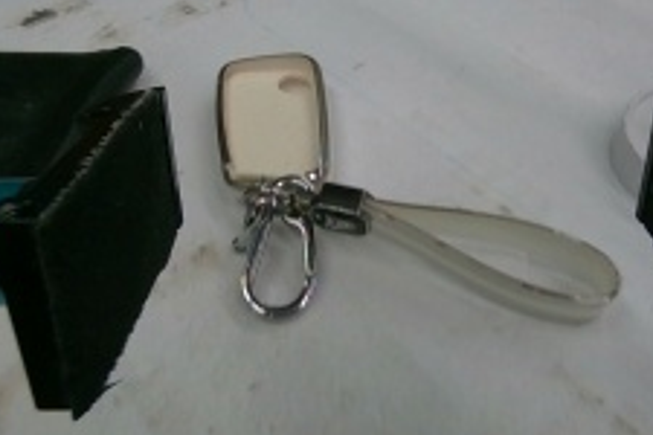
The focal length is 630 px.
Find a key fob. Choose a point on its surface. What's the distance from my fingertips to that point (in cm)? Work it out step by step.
Where the fingertips would meet: at (409, 195), depth ≈ 11.2 cm
Key fob: at (274, 117), depth ≈ 22.6 cm
Forward = object depth - fingertip depth = 22.6 - 11.2 = 11.4 cm
Right of the fingertips ≈ -3.9 cm
Down from the fingertips ≈ -2.1 cm
Straight-line distance = sqrt(forward^2 + right^2 + down^2) = sqrt(11.4^2 + (-3.9)^2 + (-2.1)^2) = 12.2 cm
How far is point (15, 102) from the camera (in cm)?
23.6
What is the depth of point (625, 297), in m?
0.18
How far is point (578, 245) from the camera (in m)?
0.18
